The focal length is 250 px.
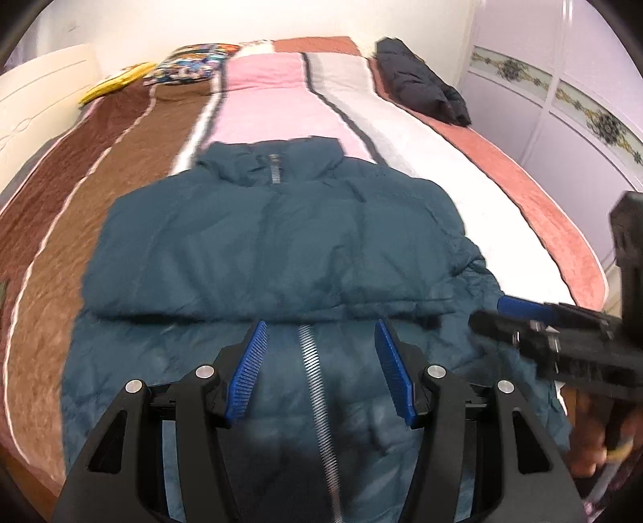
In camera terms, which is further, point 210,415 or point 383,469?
point 383,469

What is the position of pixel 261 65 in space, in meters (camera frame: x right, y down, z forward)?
(-0.260, -0.889, 0.827)

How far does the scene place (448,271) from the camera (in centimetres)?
24.1

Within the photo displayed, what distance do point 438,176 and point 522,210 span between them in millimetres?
242

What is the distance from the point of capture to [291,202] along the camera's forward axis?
27.1 centimetres

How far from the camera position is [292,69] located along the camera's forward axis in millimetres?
866

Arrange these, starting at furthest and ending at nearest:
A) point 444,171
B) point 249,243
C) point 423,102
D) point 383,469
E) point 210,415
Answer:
point 423,102, point 444,171, point 249,243, point 383,469, point 210,415

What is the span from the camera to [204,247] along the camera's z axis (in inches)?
8.41

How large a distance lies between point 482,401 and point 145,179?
530 mm

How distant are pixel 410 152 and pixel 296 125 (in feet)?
0.92

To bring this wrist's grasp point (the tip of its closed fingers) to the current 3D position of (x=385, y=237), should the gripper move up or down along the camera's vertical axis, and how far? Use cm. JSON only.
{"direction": "up", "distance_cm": 6.2}

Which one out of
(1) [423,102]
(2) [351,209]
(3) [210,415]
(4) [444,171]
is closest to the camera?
(3) [210,415]

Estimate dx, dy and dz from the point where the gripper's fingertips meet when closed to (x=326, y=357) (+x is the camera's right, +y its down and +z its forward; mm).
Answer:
(6, 37, 55)

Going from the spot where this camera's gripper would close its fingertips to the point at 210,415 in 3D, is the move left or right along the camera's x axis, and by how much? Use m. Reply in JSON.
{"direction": "left", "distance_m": 0.032}

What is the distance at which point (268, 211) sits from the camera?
0.846 ft

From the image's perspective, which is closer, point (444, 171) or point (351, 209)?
point (351, 209)

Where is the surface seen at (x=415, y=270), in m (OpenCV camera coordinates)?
(0.092, 0.005, 0.226)

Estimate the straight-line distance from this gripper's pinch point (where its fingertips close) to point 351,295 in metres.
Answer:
0.09

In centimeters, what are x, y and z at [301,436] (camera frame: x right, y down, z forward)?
(-1.3, 12.5, 15.0)

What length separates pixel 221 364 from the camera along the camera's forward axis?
8.1 cm

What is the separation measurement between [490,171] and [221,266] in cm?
71.2

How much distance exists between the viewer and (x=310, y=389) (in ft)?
0.56

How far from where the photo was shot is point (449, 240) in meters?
0.29

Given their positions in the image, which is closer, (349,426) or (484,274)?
(349,426)

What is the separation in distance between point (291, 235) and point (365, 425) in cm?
17.9

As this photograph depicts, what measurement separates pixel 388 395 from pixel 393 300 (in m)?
0.08

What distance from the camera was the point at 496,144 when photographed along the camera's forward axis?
49.32 inches
